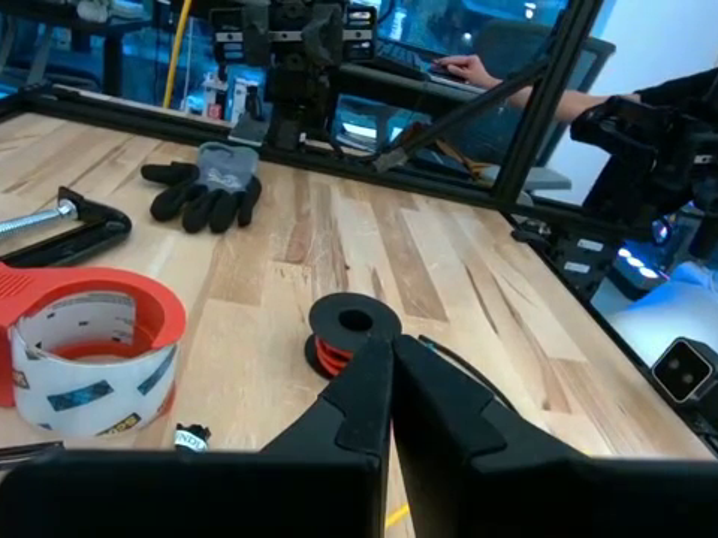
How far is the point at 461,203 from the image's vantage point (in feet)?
2.584

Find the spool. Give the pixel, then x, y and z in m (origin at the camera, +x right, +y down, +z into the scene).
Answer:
[352, 332], at (-0.005, 0.045, 0.345)

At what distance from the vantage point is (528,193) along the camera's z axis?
2.817 ft

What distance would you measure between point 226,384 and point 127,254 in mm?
177

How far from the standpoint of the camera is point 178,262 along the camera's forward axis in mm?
424

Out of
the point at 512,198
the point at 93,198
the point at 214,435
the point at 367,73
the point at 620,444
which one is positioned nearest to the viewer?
the point at 214,435

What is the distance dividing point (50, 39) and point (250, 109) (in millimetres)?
2349

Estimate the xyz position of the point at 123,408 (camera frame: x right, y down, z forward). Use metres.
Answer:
(-0.123, 0.073, 0.245)

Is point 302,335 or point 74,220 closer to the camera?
point 302,335

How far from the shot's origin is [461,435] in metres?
0.062

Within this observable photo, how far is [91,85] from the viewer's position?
243.7 centimetres

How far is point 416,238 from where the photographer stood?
0.614 metres

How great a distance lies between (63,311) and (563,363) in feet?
1.319

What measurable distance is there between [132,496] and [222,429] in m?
0.268

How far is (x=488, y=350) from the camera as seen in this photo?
0.432m

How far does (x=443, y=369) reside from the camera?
8.5cm

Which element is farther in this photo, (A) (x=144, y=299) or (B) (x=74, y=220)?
(B) (x=74, y=220)

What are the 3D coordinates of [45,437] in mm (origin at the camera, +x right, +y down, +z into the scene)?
(-166, 89, 245)
